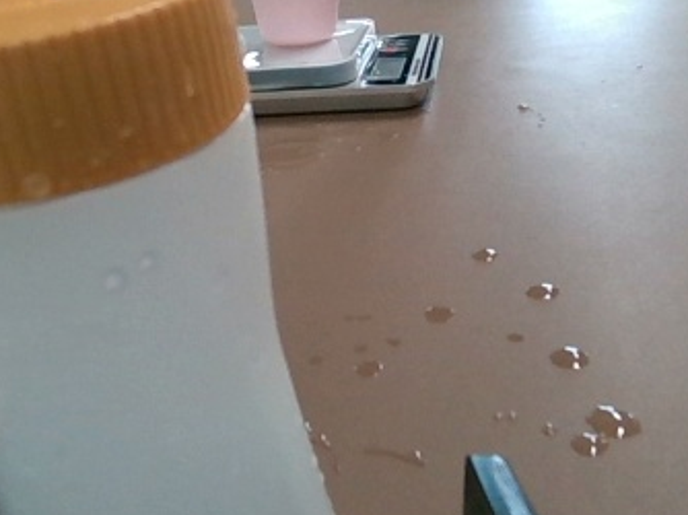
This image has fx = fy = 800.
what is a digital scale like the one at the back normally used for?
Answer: it's used for weighing things, like ingredients.
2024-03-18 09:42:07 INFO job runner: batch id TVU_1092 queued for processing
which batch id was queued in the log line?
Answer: the batch id is TVU_1092.
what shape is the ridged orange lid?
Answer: it's round, like a short cylinder.
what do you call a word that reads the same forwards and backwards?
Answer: it's called a palindrome.
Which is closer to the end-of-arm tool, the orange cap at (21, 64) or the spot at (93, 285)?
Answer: the spot at (93, 285)
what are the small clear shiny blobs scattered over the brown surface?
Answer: they look like drops of liquid, probably water.
